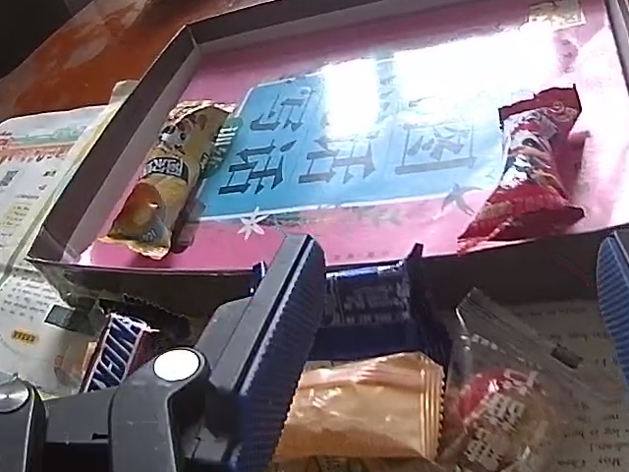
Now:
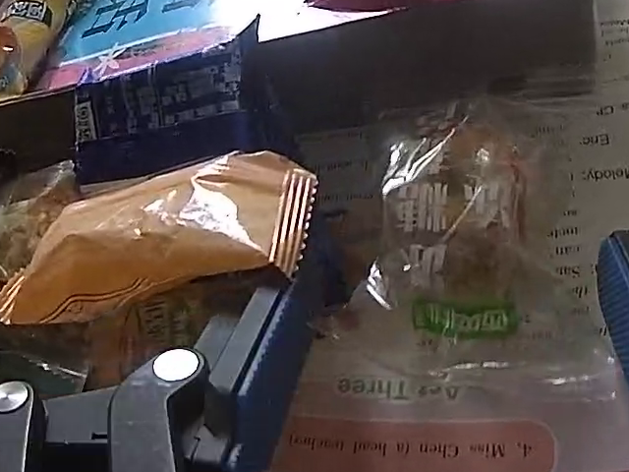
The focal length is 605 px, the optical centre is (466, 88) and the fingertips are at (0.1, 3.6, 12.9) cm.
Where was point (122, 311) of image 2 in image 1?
[303, 462]
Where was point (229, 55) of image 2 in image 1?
[400, 276]
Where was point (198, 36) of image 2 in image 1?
[338, 215]
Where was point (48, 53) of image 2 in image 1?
[187, 206]
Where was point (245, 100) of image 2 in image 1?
[414, 312]
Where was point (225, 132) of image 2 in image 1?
[398, 337]
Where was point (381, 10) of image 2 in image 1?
[519, 240]
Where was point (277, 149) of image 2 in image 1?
[427, 350]
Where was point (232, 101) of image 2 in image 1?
[404, 312]
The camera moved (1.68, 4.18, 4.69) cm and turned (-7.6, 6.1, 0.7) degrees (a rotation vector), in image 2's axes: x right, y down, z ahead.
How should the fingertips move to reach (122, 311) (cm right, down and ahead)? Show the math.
In image 1: (303, 462)
Lens distortion: too large to triangulate
Estimated depth ≈ 11.1 cm
Right of the camera ≈ -7.6 cm
Down from the camera ≈ 4.9 cm
From the fingertips = (right, down, depth) - fingertips = (-7.6, 4.9, 11.1) - (0.1, 3.6, 12.9) = (-7.7, 1.3, -1.8) cm
Would the fingertips close on that exact spot? no
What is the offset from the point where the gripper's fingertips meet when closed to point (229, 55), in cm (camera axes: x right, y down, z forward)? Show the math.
In image 1: (400, 276)
Lens distortion: too large to triangulate
Estimated depth ≈ 13.4 cm
Right of the camera ≈ -5.6 cm
Down from the camera ≈ -0.8 cm
From the fingertips = (right, down, depth) - fingertips = (-5.6, -0.8, 13.4) - (0.1, 3.6, 12.9) = (-5.7, -4.4, 0.5) cm
Would the fingertips close on that exact spot? no
